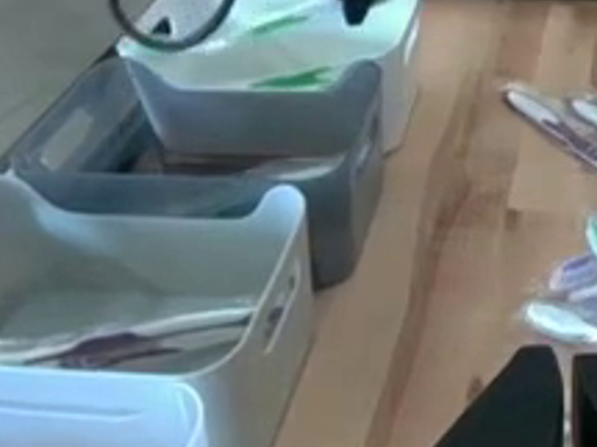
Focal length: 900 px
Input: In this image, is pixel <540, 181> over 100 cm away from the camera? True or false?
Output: False.
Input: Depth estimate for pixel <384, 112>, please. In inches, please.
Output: It's roughly 23.7 in from the lens.
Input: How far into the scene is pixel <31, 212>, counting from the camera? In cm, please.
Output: About 52.9 cm.
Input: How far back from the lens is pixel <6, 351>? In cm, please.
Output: Its depth is about 51.3 cm.
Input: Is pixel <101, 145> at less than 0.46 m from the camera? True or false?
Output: False.
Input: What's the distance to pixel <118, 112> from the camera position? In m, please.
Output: Close to 0.637 m.
